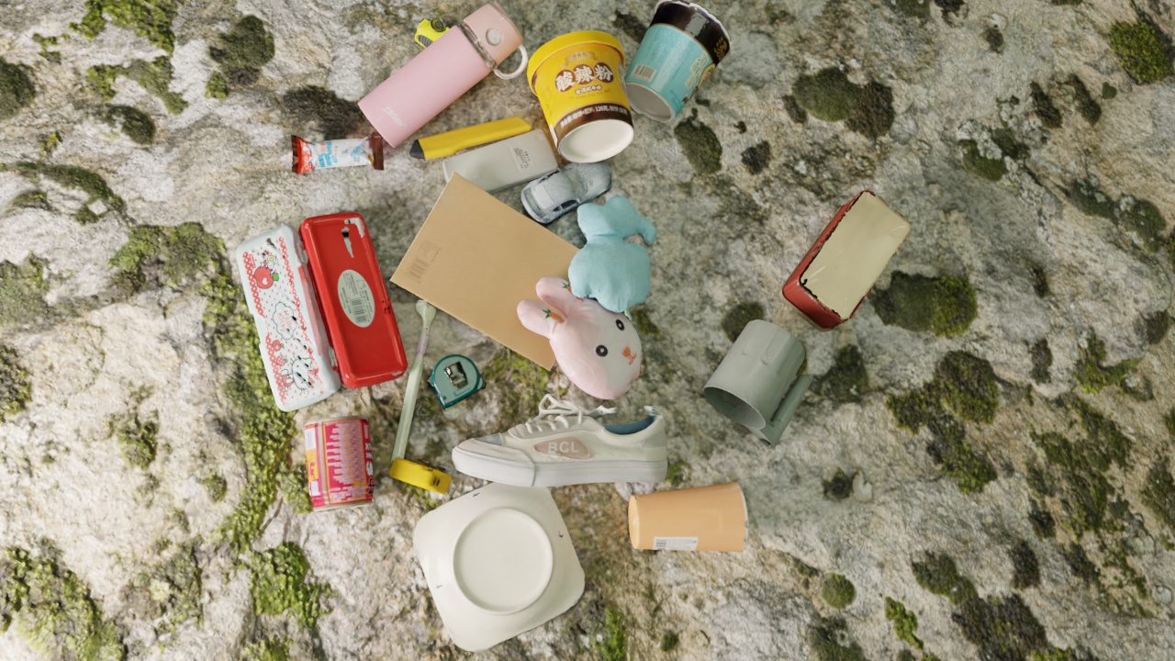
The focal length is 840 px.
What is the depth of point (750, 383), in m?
0.959
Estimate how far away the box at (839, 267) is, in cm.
105.0
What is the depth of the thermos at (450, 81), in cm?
97.9
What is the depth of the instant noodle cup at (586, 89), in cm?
99.7
